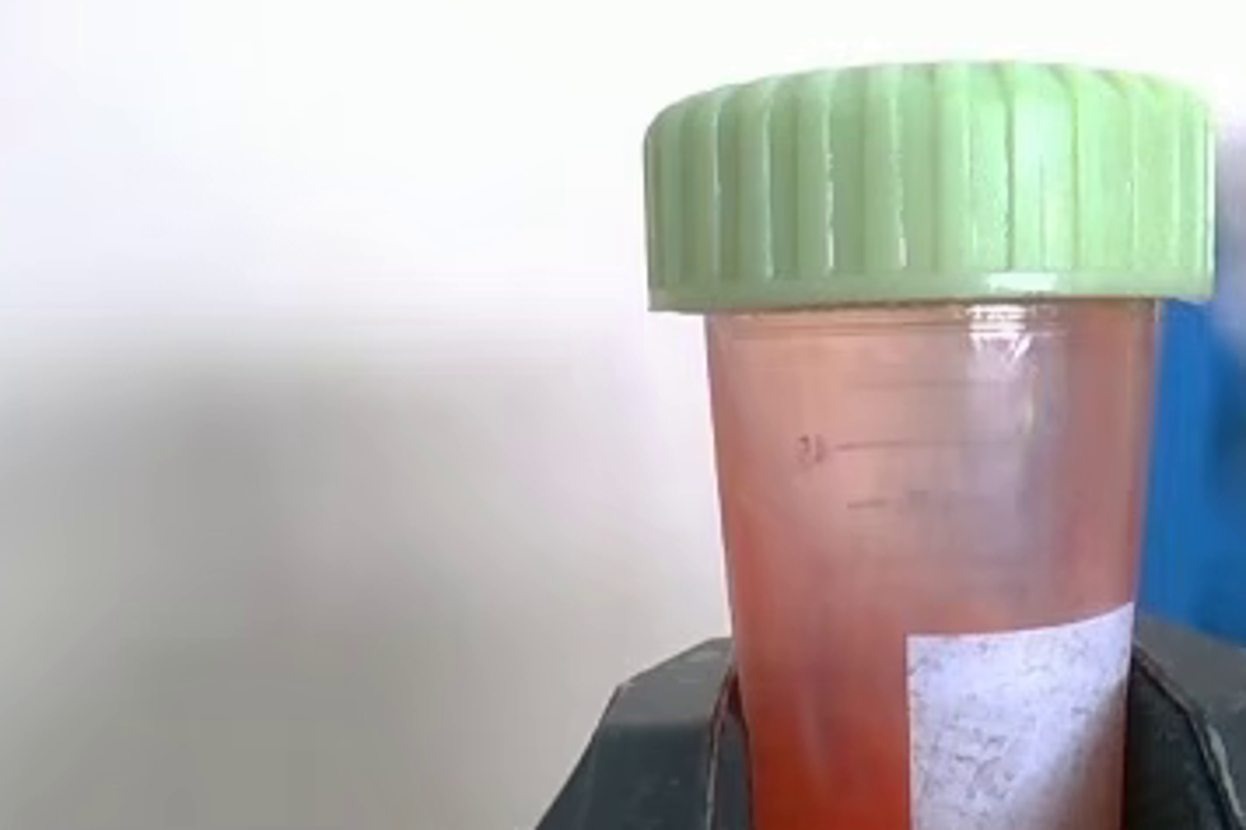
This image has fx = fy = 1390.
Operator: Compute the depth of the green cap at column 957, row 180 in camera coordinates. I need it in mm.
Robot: 69 mm
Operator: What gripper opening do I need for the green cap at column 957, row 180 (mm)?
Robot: 11 mm
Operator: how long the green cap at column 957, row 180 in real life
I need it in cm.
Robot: 3.1 cm
